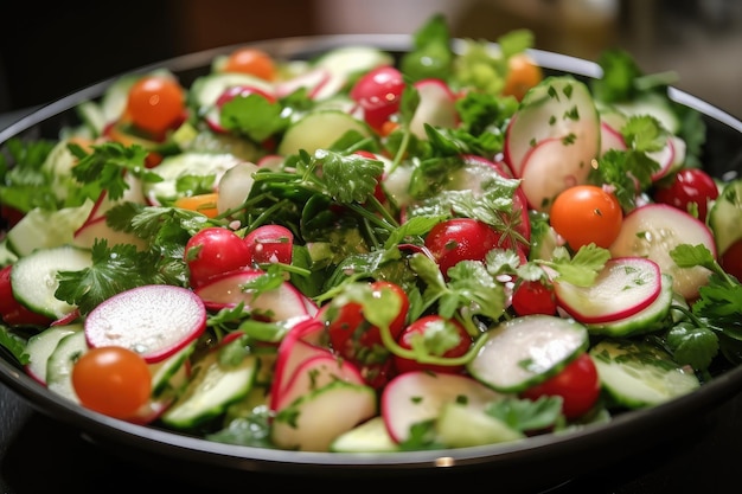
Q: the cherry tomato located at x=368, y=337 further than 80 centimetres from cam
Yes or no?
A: no
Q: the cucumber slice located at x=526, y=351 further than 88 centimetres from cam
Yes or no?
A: no
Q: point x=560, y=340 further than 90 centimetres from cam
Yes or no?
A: no
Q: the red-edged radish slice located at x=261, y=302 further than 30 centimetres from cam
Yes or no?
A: yes
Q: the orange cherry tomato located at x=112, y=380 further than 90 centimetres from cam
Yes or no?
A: no
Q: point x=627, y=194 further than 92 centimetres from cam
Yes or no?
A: no
